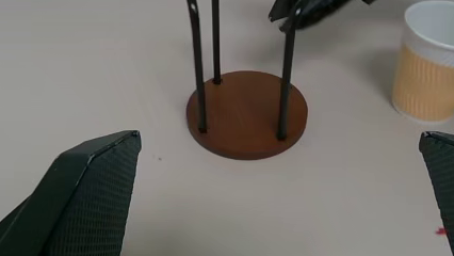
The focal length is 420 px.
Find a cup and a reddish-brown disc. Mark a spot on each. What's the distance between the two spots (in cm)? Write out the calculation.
Cup: at (447, 79), depth ≈ 31.2 cm
Reddish-brown disc: at (243, 102), depth ≈ 36.7 cm
Difference in the image plane ≈ 15.2 cm
Depth difference = 36.7 - 31.2 = 5.5 cm
Straight-line distance = √(difference in the image plane² + depth difference²) = √(15.2² + 5.5²) = 16.2 cm
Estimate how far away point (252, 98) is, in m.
0.370
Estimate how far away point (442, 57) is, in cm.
29.9
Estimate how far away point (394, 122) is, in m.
0.356
